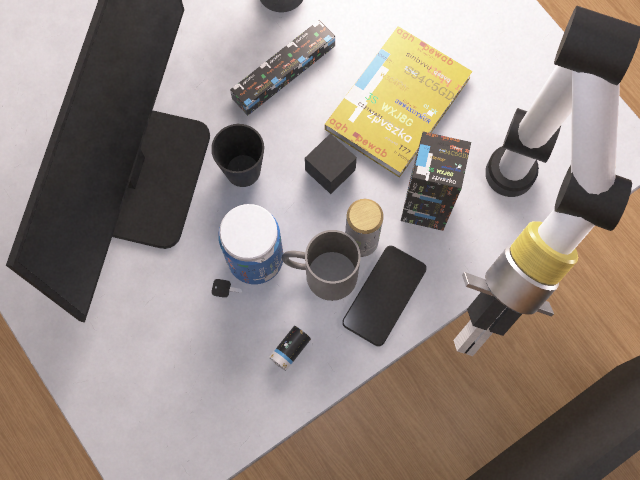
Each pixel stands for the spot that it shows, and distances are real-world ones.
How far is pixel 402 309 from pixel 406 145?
0.263 meters

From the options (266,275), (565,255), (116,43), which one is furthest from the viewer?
(266,275)

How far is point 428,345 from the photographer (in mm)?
2280

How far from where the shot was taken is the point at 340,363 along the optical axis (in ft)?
4.552

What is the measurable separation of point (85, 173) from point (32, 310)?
0.334 metres

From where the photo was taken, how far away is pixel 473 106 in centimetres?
150.4

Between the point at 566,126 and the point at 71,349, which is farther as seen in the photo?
the point at 566,126

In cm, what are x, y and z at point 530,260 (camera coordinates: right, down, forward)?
(24.0, 2.3, 104.5)

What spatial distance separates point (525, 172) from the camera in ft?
4.605

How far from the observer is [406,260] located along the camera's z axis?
1.423 m

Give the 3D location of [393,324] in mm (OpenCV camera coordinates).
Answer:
(112, 128, 1395)

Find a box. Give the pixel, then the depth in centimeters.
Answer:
(283,67), 148.4 centimeters

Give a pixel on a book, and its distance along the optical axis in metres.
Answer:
[398,100], 1.482 metres

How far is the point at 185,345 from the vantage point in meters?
1.396

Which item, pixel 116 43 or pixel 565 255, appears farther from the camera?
pixel 116 43

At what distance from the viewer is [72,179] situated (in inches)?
44.77

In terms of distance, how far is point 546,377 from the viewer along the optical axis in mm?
2257

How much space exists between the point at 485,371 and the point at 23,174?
49.56 inches

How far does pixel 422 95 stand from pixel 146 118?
0.441m
